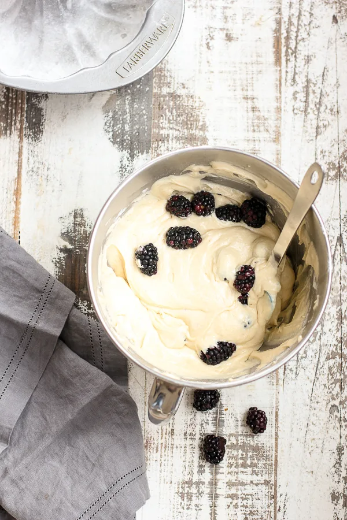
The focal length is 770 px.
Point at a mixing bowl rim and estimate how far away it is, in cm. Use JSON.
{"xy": [158, 371], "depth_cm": 69.0}
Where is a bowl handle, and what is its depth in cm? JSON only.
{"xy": [163, 401], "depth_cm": 69.5}
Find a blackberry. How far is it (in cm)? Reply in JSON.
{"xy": [183, 237], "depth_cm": 75.3}
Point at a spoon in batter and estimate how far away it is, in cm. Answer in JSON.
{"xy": [299, 208], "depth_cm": 67.2}
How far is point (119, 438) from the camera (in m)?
0.797
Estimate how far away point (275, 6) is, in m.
0.845
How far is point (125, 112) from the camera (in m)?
0.836
